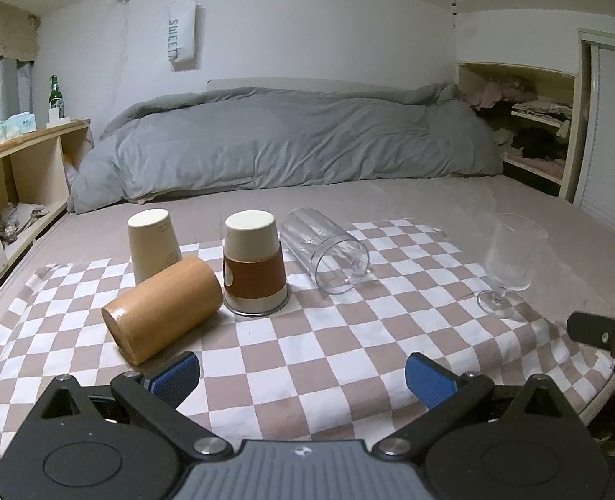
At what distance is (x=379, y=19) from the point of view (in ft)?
4.08

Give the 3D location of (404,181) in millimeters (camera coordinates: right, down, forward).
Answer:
(371, -270, 1154)

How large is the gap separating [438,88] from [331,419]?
173.7cm

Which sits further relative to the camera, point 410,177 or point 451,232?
point 410,177

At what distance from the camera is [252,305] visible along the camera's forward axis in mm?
346

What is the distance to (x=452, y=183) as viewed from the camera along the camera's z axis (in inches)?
45.66

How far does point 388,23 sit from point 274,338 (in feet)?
5.41

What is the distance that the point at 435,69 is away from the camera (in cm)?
144.2

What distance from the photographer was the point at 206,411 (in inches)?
9.01

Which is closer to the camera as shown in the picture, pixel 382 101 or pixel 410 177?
pixel 410 177

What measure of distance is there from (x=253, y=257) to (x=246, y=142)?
798 mm

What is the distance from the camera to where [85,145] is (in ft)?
3.51

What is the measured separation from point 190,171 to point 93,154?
0.37 meters

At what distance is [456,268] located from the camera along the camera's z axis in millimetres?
445

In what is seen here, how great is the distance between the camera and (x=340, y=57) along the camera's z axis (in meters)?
1.30

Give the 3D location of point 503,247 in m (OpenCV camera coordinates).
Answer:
(0.230, -0.008, 0.318)

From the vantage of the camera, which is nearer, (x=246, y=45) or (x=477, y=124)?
(x=246, y=45)
